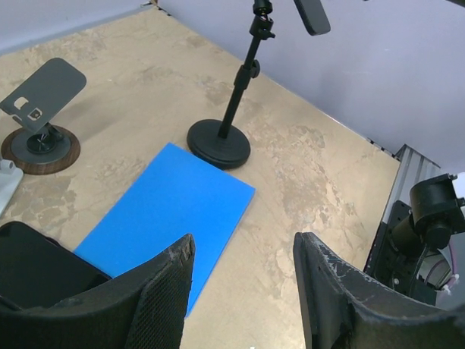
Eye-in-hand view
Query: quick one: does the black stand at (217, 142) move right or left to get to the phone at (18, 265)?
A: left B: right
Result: A
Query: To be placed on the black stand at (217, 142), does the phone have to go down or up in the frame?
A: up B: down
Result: A
